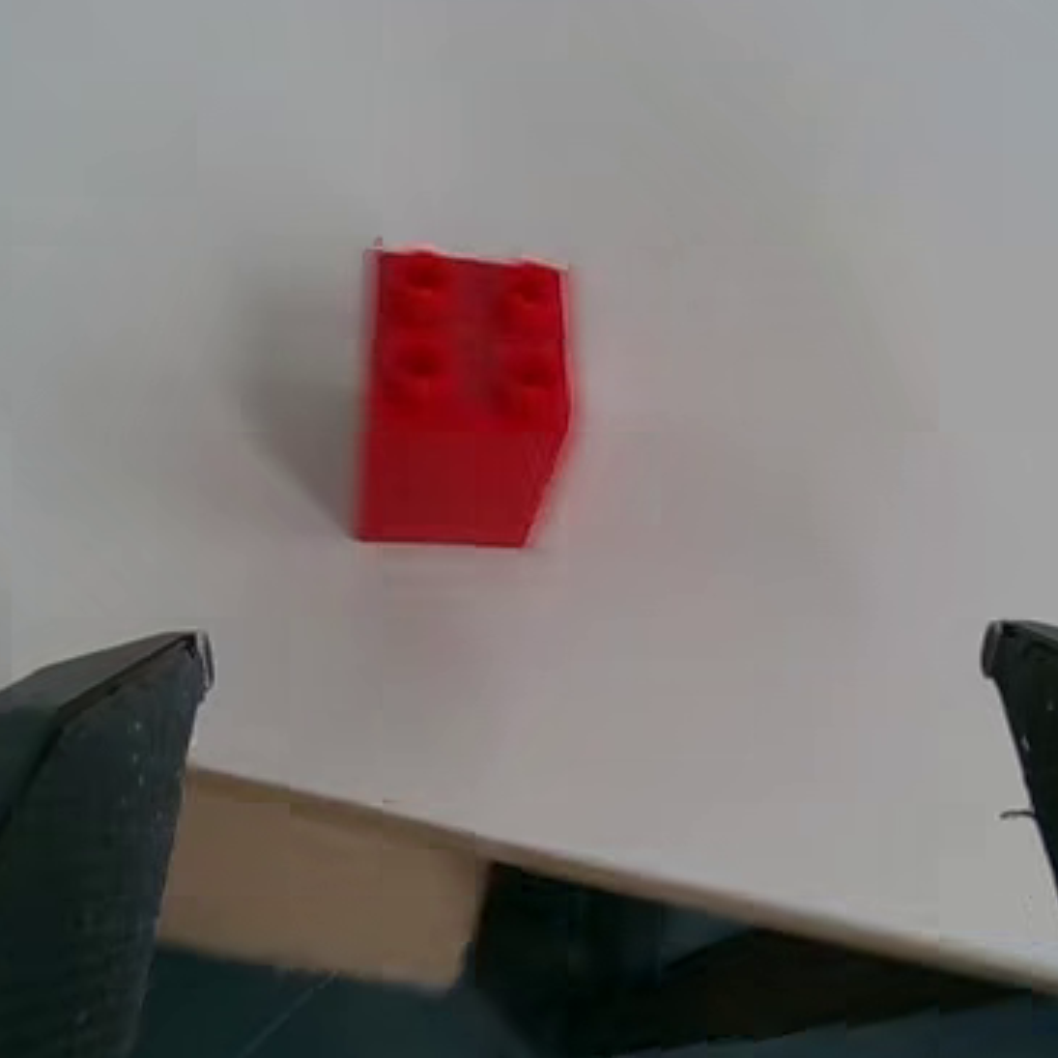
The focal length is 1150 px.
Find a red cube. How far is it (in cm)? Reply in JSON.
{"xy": [468, 410], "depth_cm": 14.6}
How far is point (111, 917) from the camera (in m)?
0.080
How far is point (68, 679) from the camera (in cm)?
8.4
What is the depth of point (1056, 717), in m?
0.092
